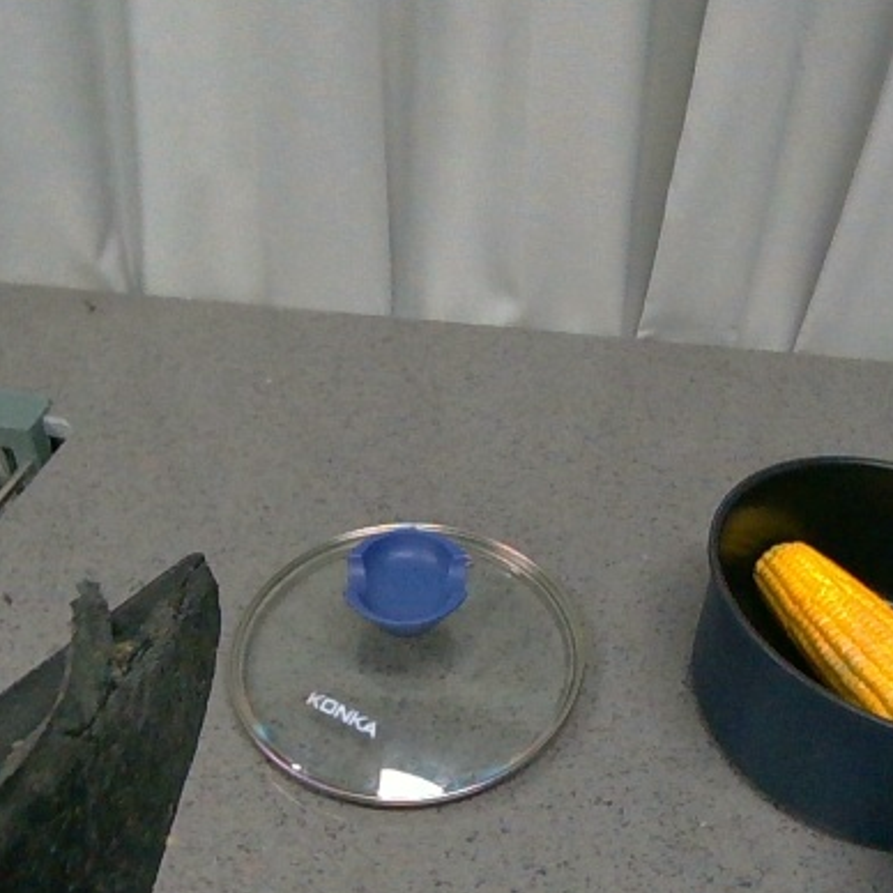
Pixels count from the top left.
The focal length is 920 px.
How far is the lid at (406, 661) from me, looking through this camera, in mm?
446
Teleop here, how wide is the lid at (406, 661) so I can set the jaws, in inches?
6.6
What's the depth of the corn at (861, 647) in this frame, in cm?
39.0
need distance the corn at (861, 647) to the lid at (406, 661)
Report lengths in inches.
8.2
